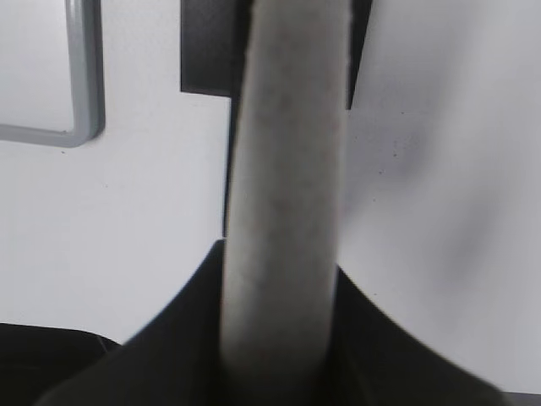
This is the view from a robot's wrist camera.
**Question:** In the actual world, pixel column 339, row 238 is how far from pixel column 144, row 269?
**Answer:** 11.0 centimetres

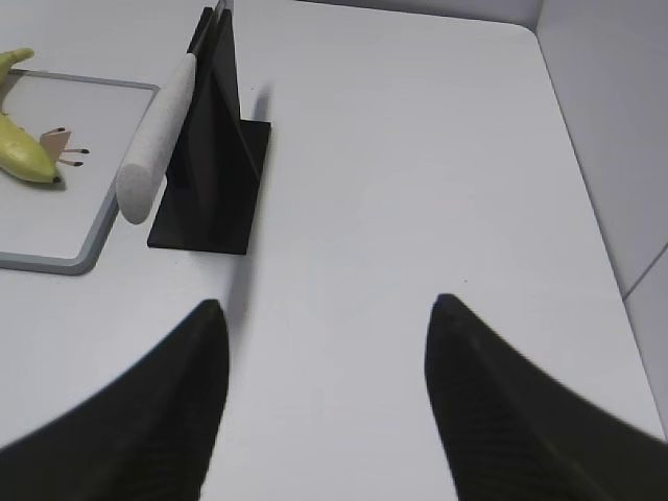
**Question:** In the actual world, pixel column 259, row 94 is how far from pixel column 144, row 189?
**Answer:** 28.8 centimetres

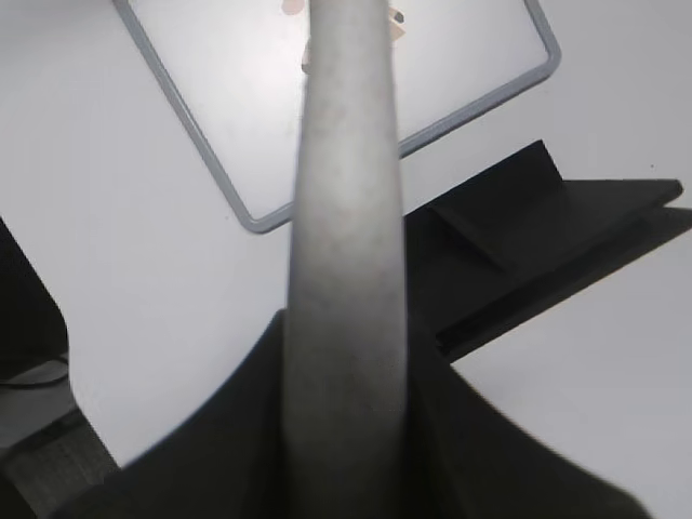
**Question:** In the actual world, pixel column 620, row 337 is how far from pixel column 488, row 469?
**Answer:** 32.7 centimetres

